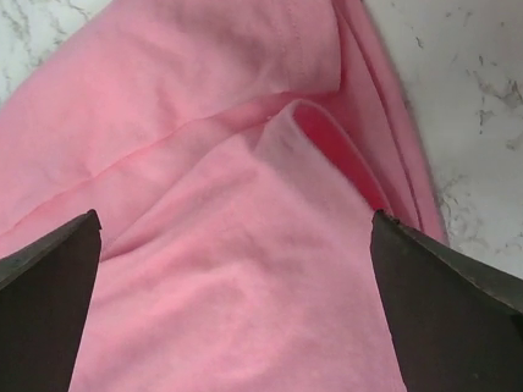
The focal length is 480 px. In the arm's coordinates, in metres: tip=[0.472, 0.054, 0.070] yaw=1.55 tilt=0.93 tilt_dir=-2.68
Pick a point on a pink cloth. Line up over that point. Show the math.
Pink cloth: pixel (225, 115)
Spot straight below the gripper: (309, 201)
Error right in the picture ~ -0.041 m
Error up in the picture ~ 0.036 m
Picture right, in the arm's axes = (cos(yaw), sin(yaw)) = (cos(1.55), sin(1.55)) = (0.021, 1.000)
Picture up, in the arm's axes = (-sin(yaw), cos(yaw)) = (-1.000, 0.021)
Move = error right * picture right + error up * picture up = -0.041 * (0.021, 1.000) + 0.036 * (-1.000, 0.021) = (-0.037, -0.040) m
Target = tip + move = (0.472, 0.054) + (-0.037, -0.040) = (0.435, 0.014) m
Distance to move = sqrt((-0.037)**2 + (-0.040)**2) = 0.054 m
Lined up already (within 0.02 m)? 0.054 >= 0.02, so no
